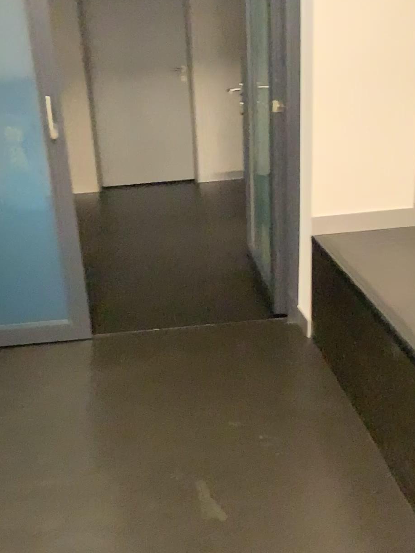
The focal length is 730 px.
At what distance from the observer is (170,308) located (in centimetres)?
381

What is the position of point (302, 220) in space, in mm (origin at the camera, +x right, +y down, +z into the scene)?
(404, -238, 3145)

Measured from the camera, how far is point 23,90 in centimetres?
308

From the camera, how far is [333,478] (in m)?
2.32

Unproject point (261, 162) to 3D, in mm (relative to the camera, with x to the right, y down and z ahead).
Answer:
(258, -545, 3537)

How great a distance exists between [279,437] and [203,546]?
24.0 inches

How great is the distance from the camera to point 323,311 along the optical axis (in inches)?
120

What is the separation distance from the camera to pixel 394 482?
2.27m

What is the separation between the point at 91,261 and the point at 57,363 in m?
1.62

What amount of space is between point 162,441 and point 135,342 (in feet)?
2.90

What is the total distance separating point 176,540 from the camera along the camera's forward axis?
208cm

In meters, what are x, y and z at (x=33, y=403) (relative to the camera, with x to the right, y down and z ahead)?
(-0.70, 0.52, 2.88)

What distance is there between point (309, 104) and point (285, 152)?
356 mm

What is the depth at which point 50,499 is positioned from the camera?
2.28 m

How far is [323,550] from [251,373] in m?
1.09

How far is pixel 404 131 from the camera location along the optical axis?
10.2ft

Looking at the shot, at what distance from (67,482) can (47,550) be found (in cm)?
34

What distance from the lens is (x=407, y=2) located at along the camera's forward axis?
2935 millimetres
